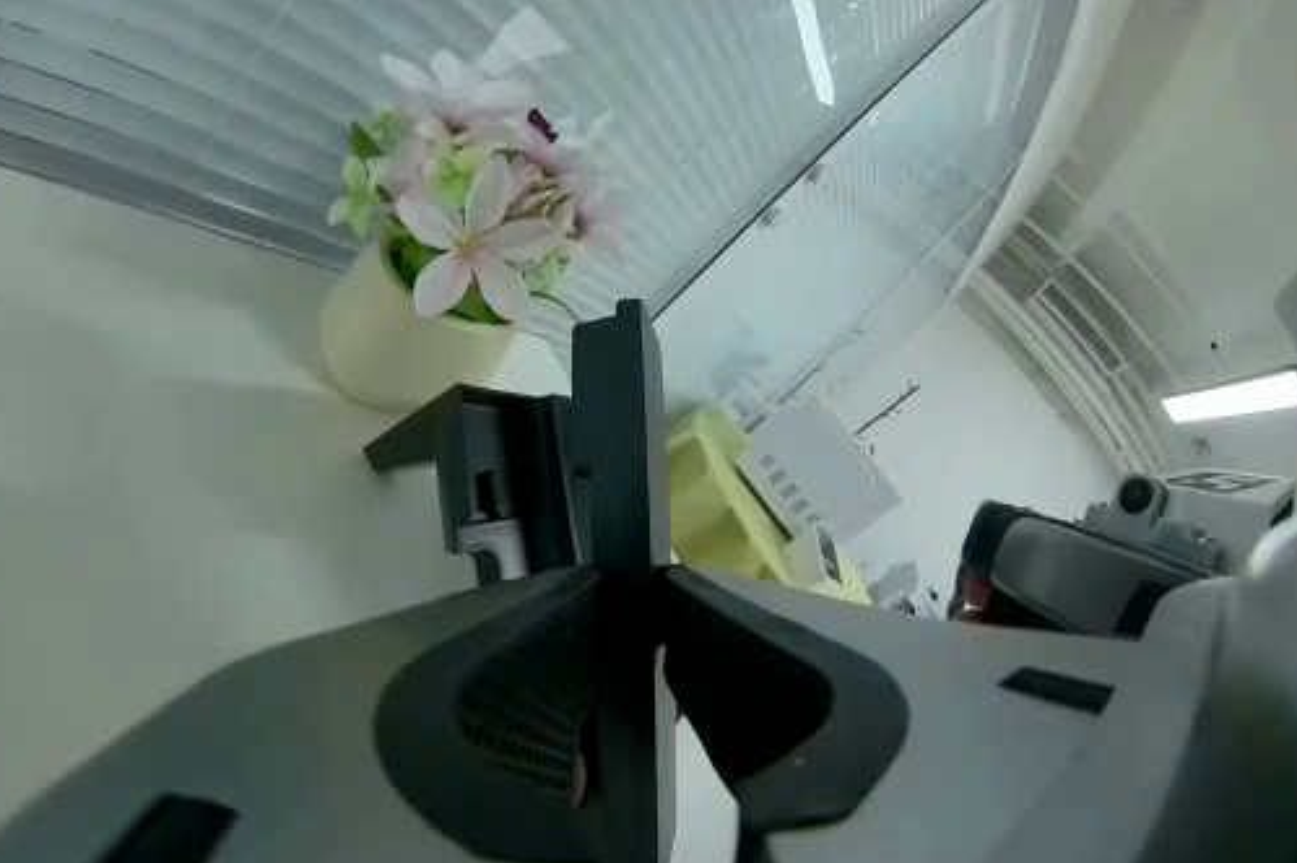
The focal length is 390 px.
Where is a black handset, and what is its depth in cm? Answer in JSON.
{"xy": [625, 484], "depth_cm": 10.2}
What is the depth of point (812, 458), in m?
0.784
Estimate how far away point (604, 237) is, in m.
0.269
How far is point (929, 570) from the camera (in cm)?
260.6
